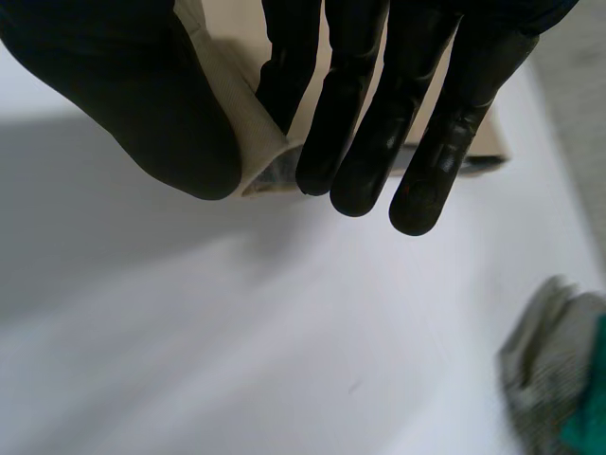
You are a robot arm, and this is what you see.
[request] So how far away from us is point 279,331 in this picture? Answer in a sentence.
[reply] From where the picture was taken, point 279,331 is about 19.8cm away.
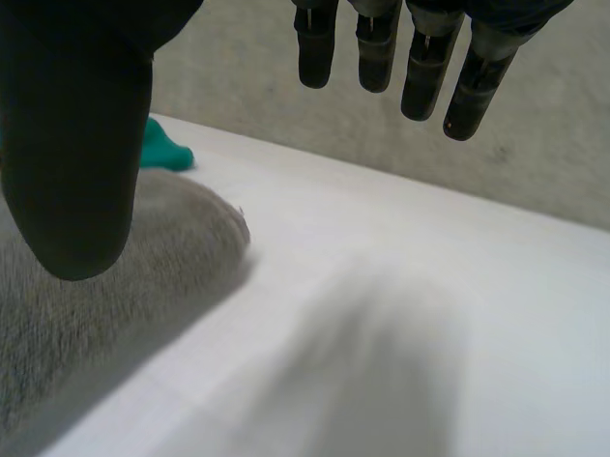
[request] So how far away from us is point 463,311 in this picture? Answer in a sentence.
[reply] From where the picture was taken, point 463,311 is about 29.1cm away.
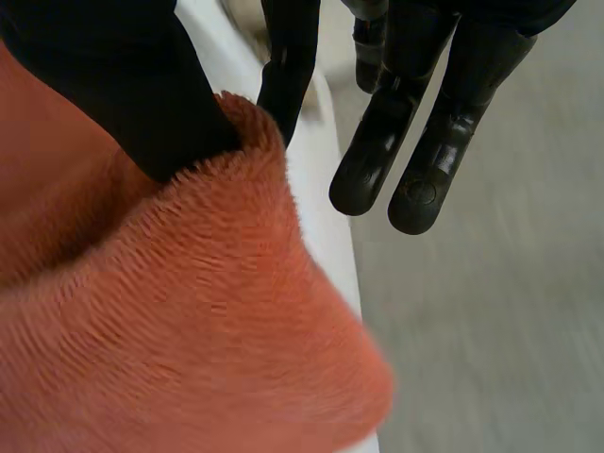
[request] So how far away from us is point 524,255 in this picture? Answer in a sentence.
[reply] From where the picture was taken, point 524,255 is about 58.9cm away.
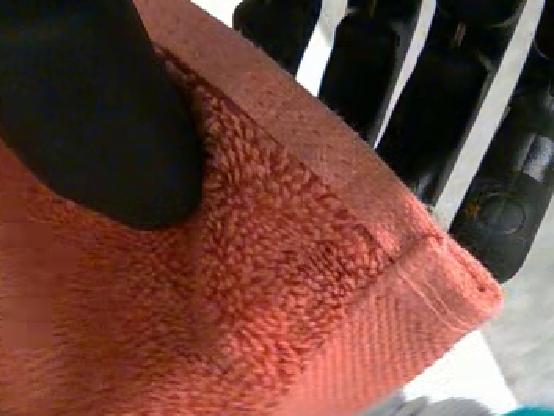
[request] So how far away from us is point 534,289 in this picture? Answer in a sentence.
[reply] From where the picture was taken, point 534,289 is about 52.2cm away.
